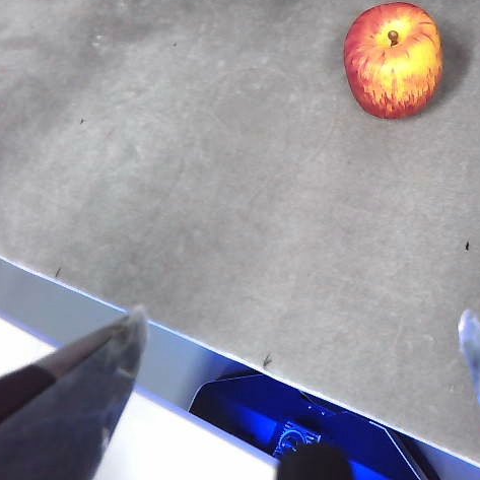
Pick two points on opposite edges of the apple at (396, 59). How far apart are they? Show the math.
Actual size ~ 6.7 cm
Edges: (344, 67), (443, 53)
Size in the image = sqrt((443 - 344)**2 + (67 - 53)**2) = 100 px
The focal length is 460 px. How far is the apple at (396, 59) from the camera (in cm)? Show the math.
Depth = focal length * actual size / size in the image = 460 * 6.7 / 100 = 30.8 cm
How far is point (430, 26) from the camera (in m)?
0.307
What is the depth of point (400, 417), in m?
0.294
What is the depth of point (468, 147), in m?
0.336
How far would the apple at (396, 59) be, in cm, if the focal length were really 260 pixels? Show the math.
Depth = focal length * actual size / size in the image = 260 * 6.7 / 100 = 17.4 cm
